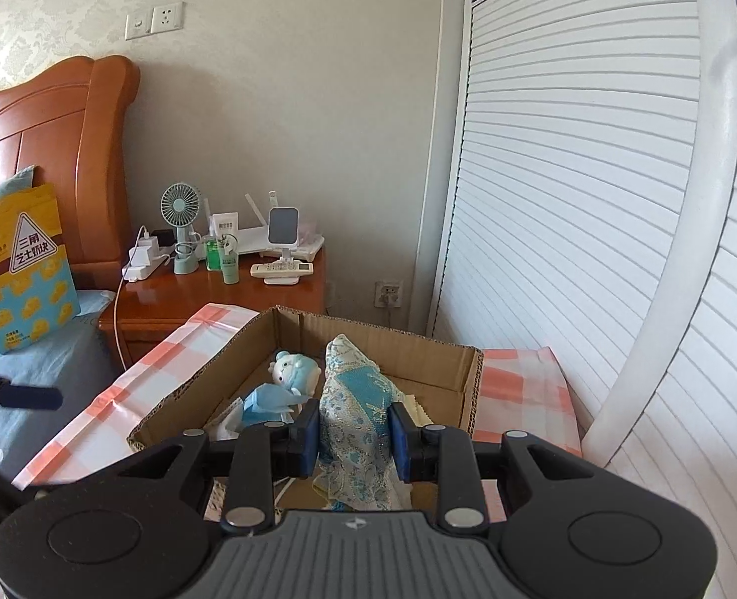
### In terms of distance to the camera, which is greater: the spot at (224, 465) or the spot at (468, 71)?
the spot at (468, 71)

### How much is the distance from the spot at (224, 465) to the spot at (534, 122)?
65.2 centimeters

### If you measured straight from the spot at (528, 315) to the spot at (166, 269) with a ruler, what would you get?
81.0 centimeters

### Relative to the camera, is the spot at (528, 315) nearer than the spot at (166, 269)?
yes

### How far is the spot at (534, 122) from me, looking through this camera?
53.4 centimeters

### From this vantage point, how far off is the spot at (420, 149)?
94.5 centimeters

